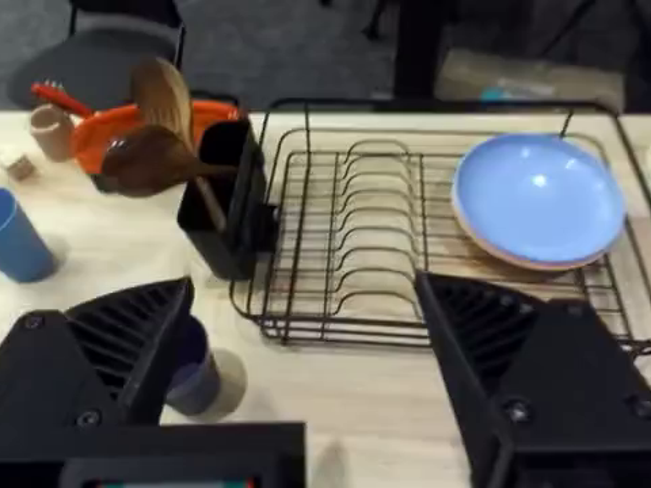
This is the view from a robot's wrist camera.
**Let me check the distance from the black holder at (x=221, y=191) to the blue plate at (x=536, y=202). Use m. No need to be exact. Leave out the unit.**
0.36

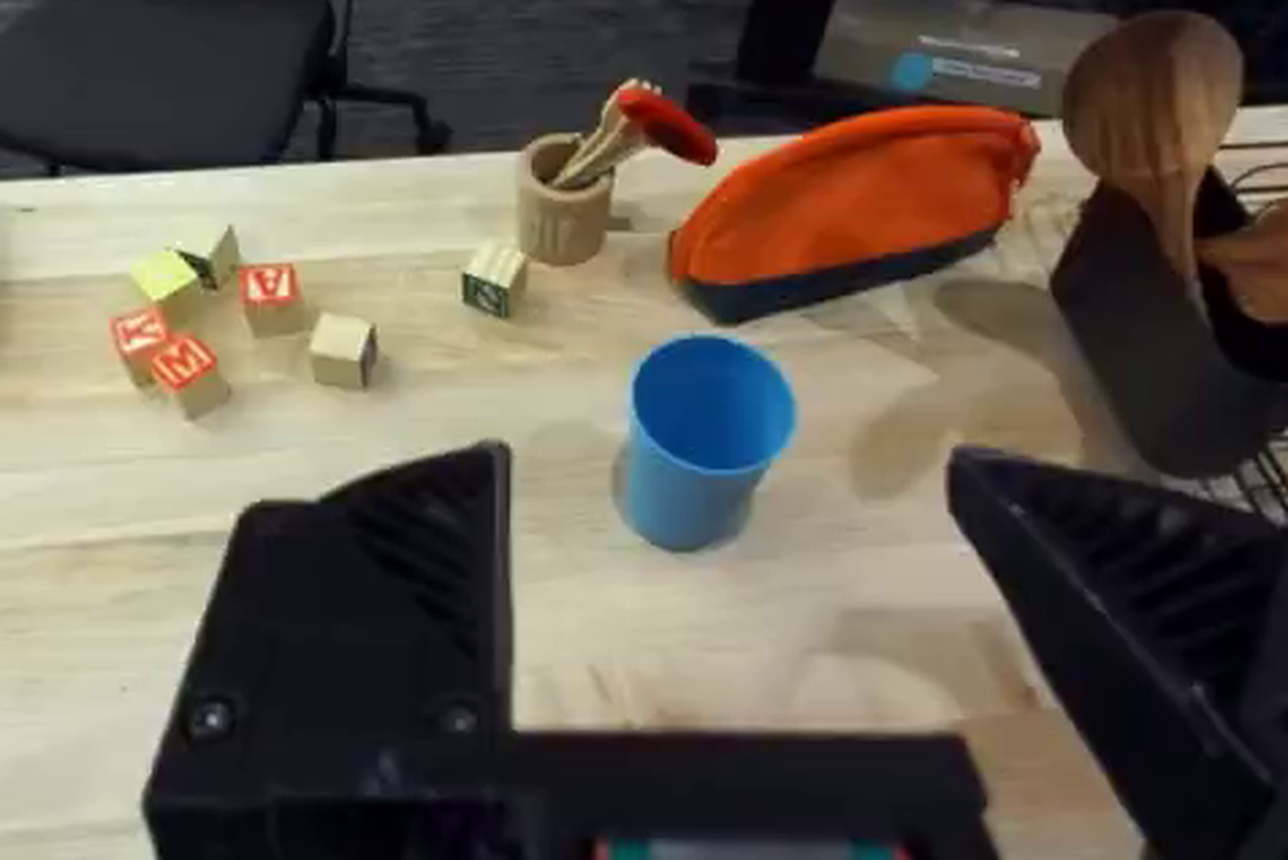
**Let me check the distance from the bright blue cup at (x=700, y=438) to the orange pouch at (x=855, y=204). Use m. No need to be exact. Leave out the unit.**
0.18

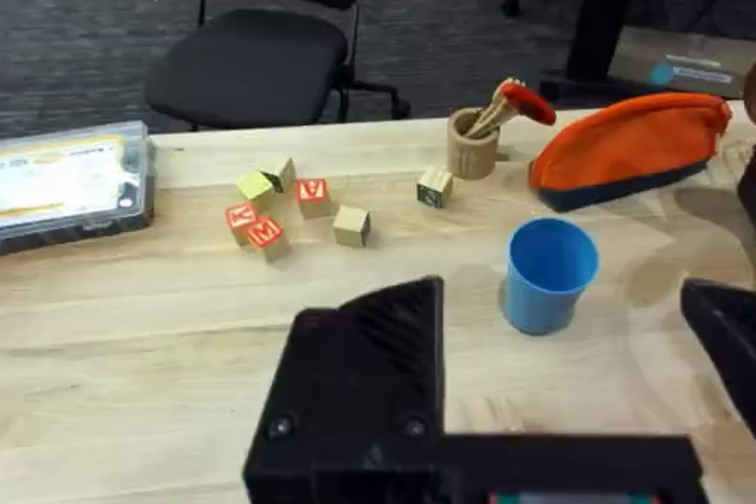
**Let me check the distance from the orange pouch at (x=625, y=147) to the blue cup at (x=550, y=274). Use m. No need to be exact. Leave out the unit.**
0.18

